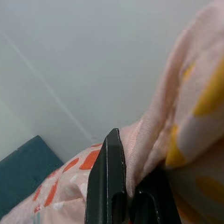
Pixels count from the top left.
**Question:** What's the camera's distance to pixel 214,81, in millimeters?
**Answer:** 63 millimeters

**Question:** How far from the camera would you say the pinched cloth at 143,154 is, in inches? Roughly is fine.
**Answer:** 3 inches

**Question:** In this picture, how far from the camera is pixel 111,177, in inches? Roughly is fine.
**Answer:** 3 inches

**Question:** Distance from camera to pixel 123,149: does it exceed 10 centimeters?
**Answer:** no

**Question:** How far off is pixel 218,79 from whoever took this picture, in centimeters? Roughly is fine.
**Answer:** 6 centimeters

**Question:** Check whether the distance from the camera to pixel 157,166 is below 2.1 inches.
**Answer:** no

